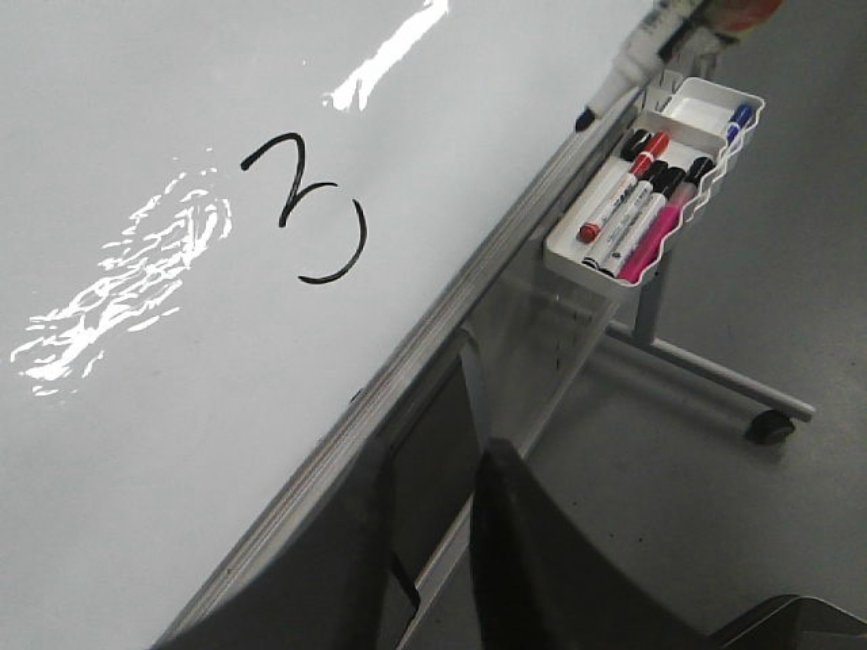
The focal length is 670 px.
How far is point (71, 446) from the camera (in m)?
0.26
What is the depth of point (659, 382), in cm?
123.4
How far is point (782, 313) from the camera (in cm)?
128.1
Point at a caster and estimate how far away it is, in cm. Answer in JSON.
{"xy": [771, 428], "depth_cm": 112.2}
